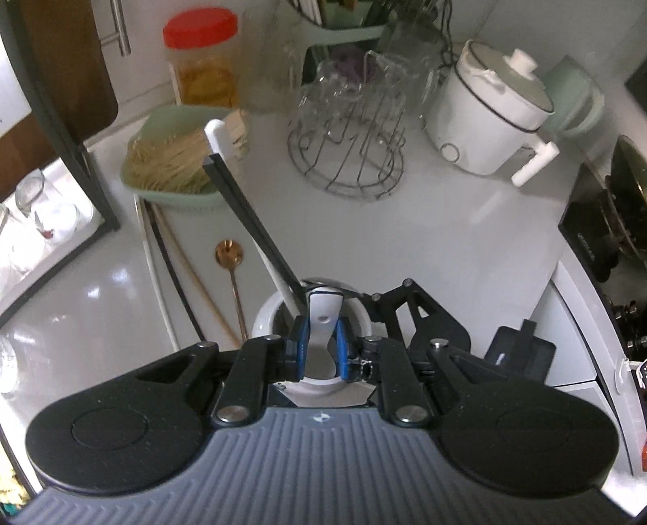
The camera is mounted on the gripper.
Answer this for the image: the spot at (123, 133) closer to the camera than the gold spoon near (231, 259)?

no

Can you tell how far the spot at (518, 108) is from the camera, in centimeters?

31.8

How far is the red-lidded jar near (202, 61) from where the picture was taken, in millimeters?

284

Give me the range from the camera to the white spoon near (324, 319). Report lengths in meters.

0.141

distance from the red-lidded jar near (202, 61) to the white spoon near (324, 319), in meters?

0.327

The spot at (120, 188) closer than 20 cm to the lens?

no

